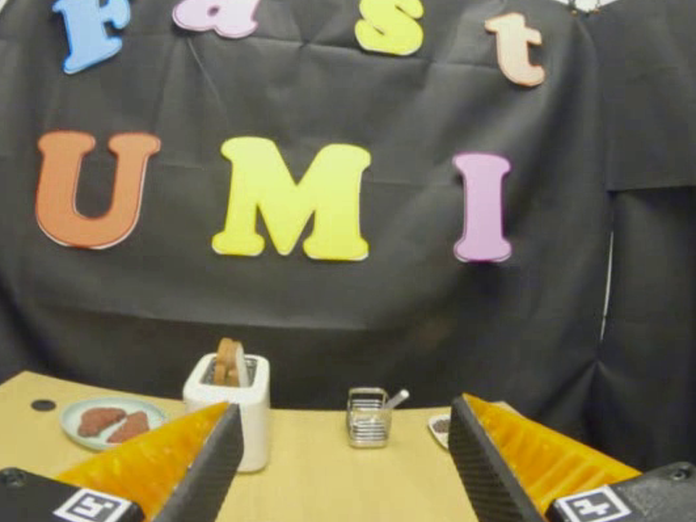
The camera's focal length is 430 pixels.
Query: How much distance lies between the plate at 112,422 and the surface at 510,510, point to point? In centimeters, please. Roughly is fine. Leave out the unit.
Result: 75
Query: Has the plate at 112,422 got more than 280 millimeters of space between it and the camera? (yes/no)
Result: Yes
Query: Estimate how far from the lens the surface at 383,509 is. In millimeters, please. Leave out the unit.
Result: 482
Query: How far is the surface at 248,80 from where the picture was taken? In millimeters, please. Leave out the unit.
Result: 921
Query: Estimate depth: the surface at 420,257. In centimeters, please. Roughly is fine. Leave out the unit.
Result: 97
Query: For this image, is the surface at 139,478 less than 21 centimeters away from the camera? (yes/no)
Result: Yes
